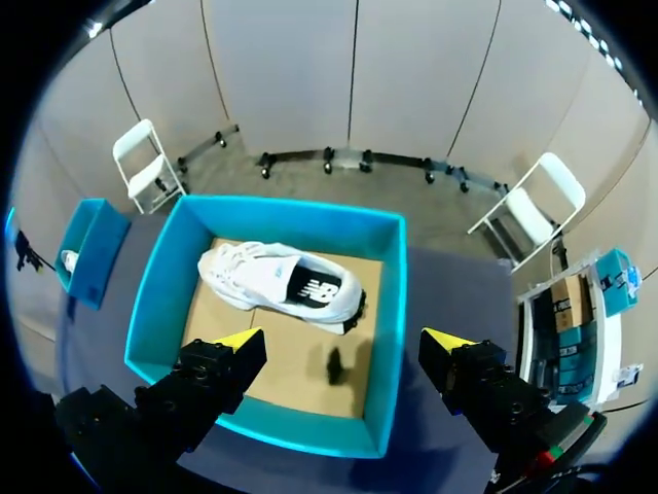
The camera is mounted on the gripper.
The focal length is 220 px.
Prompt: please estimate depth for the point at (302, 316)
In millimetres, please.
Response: approximately 268 millimetres

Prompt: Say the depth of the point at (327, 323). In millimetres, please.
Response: approximately 313 millimetres

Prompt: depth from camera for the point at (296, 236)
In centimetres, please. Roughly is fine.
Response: approximately 36 centimetres

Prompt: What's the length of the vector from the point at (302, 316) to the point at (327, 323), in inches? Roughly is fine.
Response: approximately 2 inches

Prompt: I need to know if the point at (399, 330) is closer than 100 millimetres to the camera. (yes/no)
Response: no

